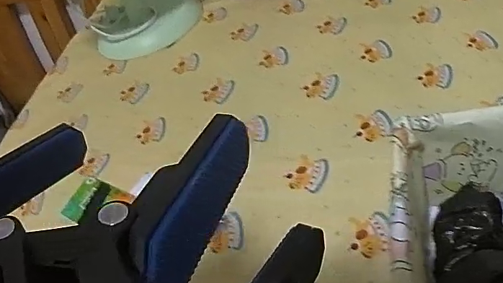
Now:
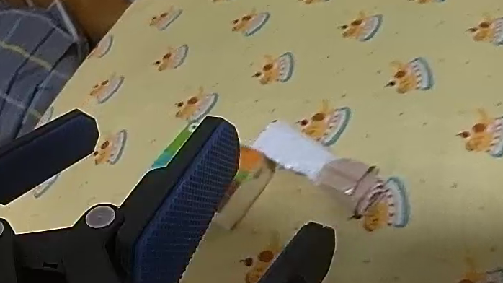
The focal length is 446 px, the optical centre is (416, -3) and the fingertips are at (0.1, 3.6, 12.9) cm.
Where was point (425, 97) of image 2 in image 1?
[262, 147]
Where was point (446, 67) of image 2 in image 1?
[280, 121]
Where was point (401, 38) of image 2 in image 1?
[247, 99]
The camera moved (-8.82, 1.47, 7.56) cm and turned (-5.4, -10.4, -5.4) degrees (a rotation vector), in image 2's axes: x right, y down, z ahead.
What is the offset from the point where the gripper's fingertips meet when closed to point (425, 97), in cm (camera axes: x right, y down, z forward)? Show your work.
In image 1: (262, 147)
Lens distortion: too large to triangulate
Estimated depth ≈ 32.9 cm
Right of the camera = (x − centre x) × depth / focal length = (425 − 416) × 32.9 / 446 = 0.7 cm
Down from the camera = (y − centre y) × depth / focal length = (97 − (-3)) × 32.9 / 446 = 7.4 cm
From the fingertips = (right, down, depth) − fingertips = (0.7, 7.4, 32.9) − (0.1, 3.6, 12.9) = (0.6, 3.8, 20.0) cm
Would the fingertips close on that exact spot? no
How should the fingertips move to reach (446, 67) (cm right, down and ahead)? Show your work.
In image 1: (280, 121)
Lens distortion: too large to triangulate
Estimated depth ≈ 35.4 cm
Right of the camera = (x − centre x) × depth / focal length = (446 − 416) × 35.4 / 446 = 2.4 cm
Down from the camera = (y − centre y) × depth / focal length = (67 − (-3)) × 35.4 / 446 = 5.6 cm
From the fingertips = (right, down, depth) − fingertips = (2.4, 5.6, 35.4) − (0.1, 3.6, 12.9) = (2.3, 2.0, 22.5) cm
Would the fingertips close on that exact spot? no
